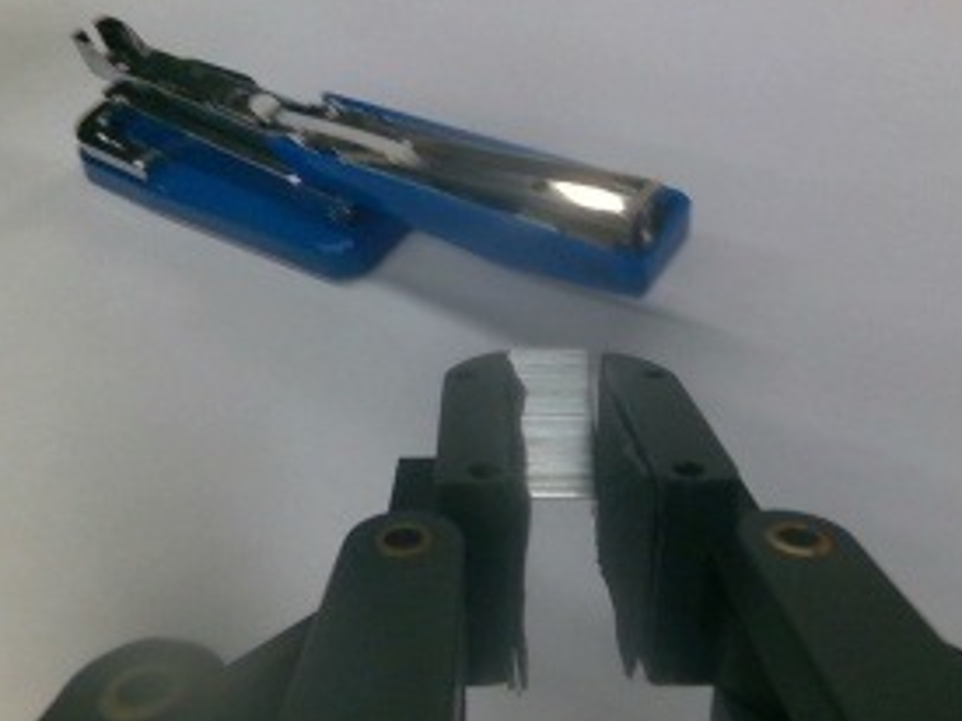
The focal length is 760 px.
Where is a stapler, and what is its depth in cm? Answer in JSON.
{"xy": [309, 180], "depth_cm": 20.9}
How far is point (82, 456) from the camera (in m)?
0.190
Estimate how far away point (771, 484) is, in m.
0.157
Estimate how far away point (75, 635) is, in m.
0.161
